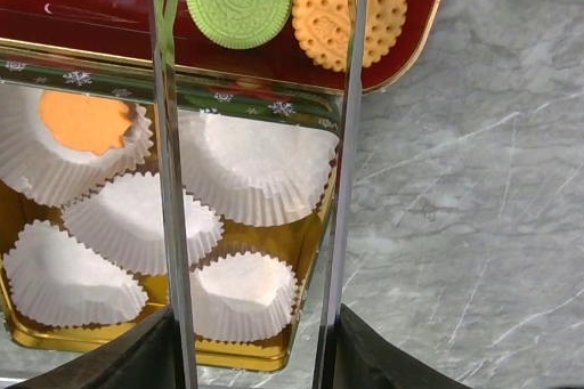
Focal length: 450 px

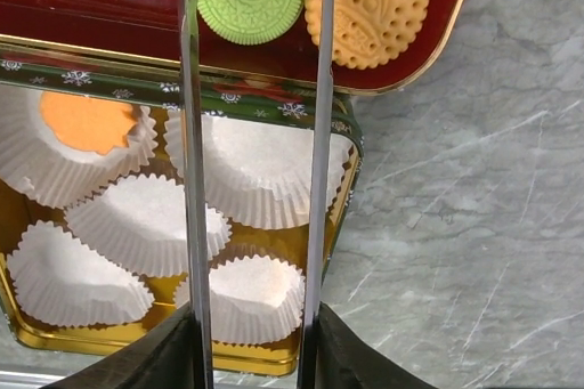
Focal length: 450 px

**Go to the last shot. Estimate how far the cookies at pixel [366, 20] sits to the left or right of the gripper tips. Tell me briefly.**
About 4.2 cm right.

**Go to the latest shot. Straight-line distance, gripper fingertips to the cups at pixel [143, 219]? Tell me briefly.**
Estimated at 13.4 cm.

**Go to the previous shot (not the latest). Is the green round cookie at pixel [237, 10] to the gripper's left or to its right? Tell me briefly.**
My answer: left.

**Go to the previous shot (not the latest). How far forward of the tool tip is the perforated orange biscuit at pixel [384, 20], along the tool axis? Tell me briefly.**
Estimated 11.7 cm.

